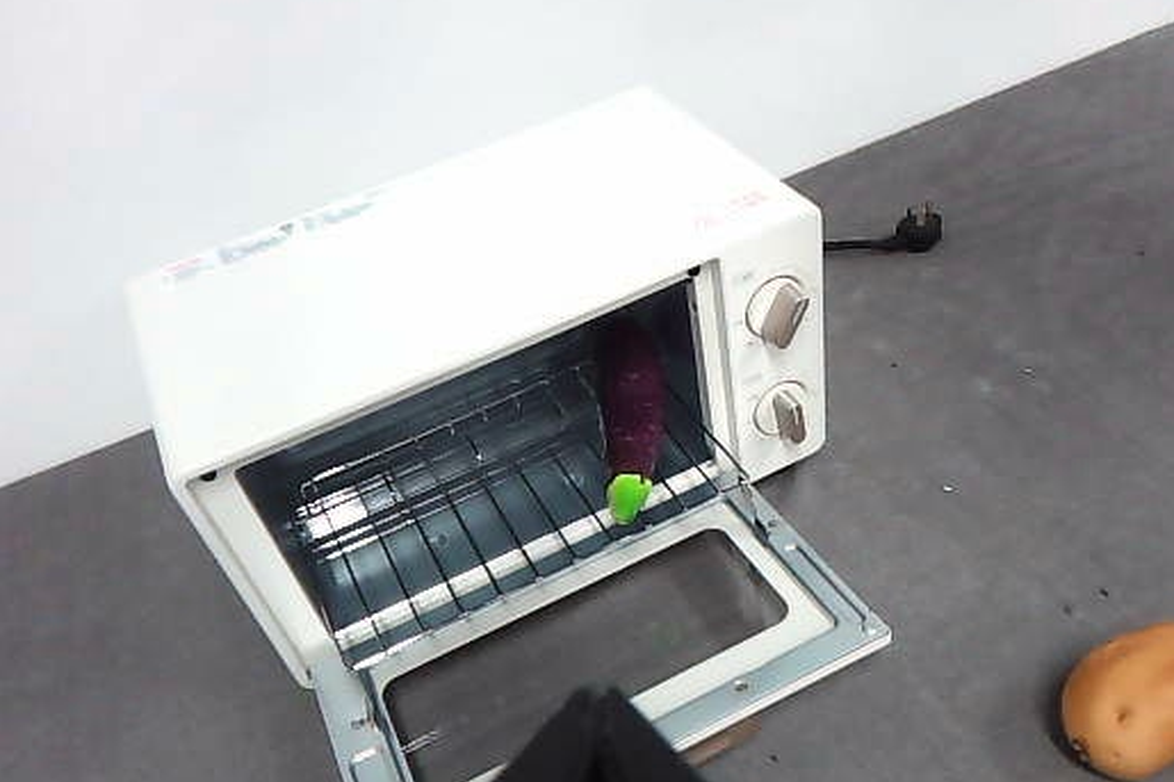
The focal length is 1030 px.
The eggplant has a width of 36 mm.
